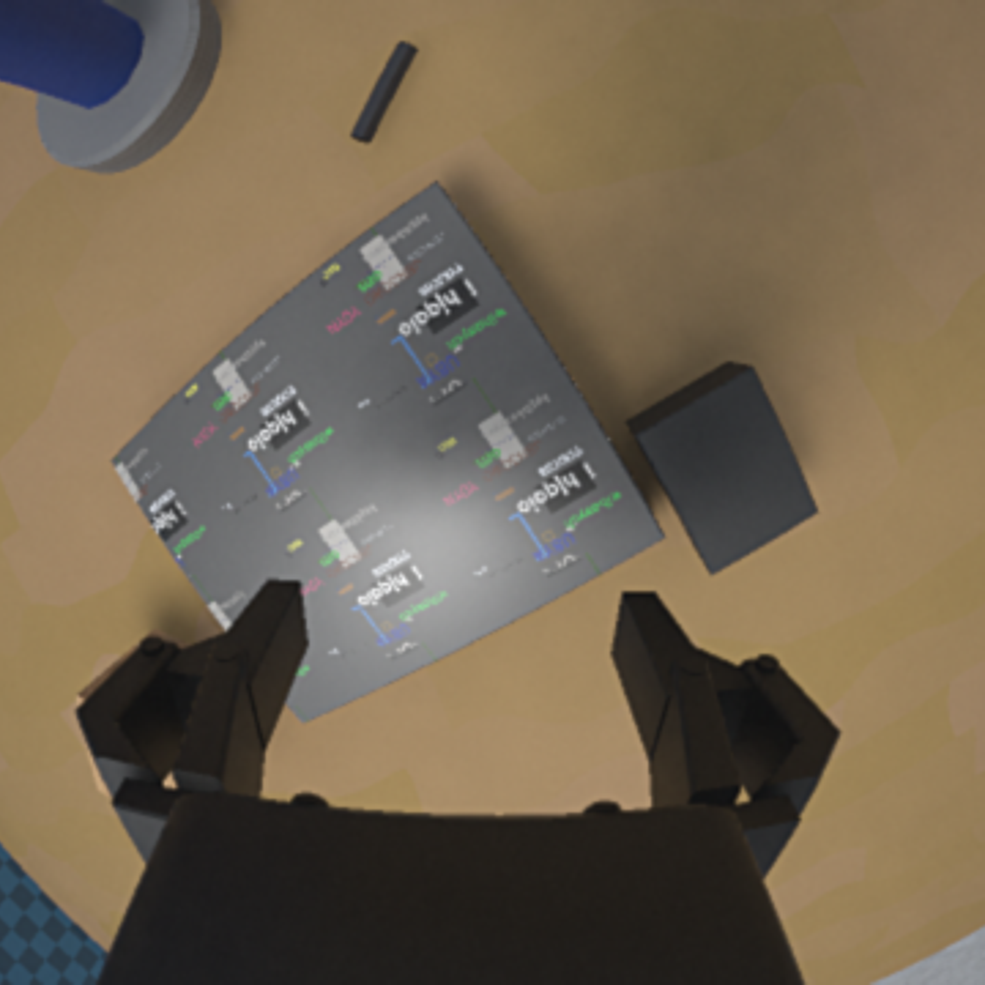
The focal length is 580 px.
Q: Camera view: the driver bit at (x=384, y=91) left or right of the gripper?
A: left
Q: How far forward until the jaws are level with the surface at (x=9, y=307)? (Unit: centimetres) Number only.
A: 11.5
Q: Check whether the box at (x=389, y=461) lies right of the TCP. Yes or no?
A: No
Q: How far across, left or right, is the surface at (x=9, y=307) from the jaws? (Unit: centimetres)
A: left by 21.8
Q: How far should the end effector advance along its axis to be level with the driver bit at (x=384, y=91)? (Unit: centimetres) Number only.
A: 8.6
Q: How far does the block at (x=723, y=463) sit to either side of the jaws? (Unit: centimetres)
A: right by 7.6
